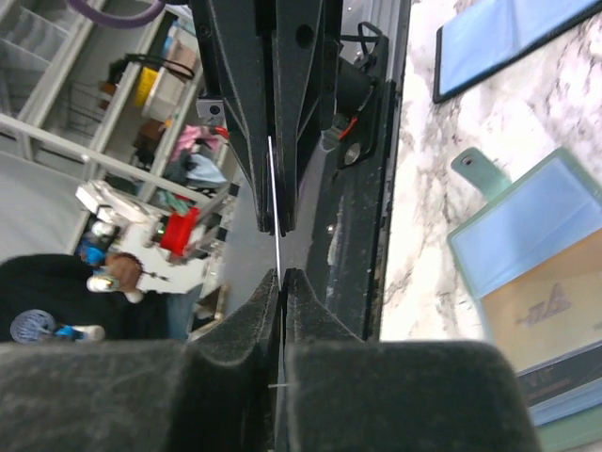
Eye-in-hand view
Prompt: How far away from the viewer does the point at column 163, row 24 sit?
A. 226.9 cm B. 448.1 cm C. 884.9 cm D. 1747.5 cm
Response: A

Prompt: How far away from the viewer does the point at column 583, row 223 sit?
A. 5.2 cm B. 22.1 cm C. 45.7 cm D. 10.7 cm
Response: B

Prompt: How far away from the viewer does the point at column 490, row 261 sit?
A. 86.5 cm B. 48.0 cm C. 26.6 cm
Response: C

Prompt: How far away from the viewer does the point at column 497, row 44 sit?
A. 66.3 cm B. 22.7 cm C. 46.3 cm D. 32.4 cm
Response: D

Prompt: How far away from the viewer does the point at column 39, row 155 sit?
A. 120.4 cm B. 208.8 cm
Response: B

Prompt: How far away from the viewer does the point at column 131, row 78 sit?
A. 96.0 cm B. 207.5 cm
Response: B

